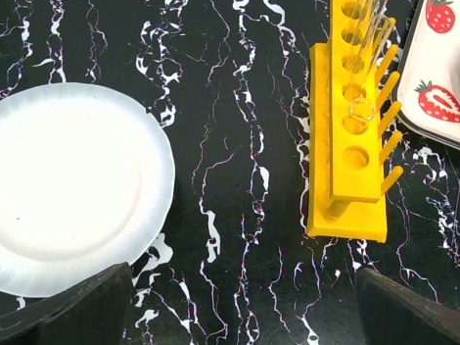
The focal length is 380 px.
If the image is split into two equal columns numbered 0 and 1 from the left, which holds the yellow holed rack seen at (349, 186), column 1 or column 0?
Column 1.

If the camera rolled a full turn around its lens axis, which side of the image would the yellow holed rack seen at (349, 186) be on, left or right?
Right.

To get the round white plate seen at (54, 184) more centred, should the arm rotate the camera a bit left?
Yes.

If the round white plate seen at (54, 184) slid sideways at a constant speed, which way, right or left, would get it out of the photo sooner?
Left.

